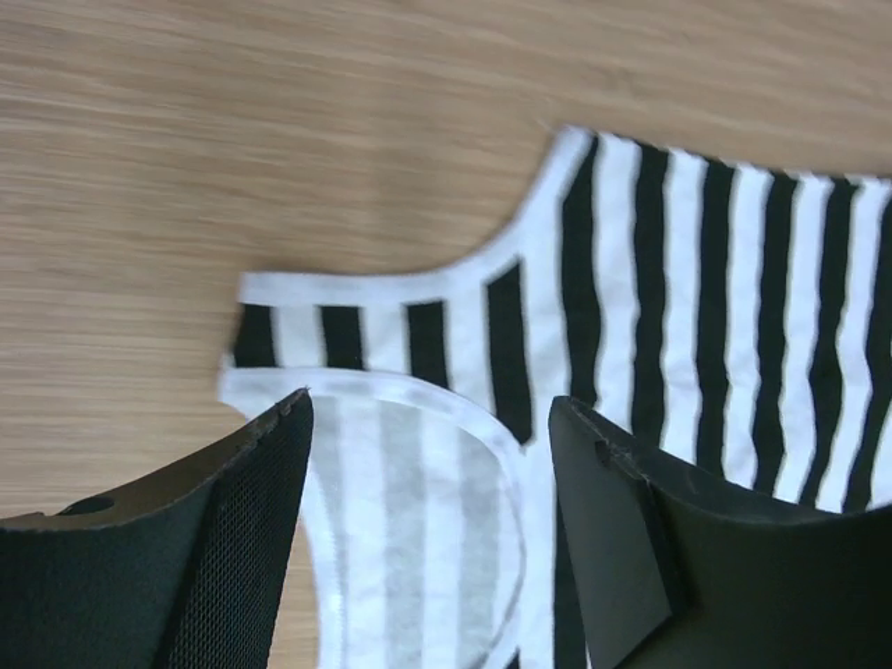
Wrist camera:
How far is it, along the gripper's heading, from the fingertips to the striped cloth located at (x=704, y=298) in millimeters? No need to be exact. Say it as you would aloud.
One hundred fourteen millimetres.
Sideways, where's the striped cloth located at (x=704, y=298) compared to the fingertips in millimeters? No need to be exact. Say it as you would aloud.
One hundred thirty-eight millimetres to the right.
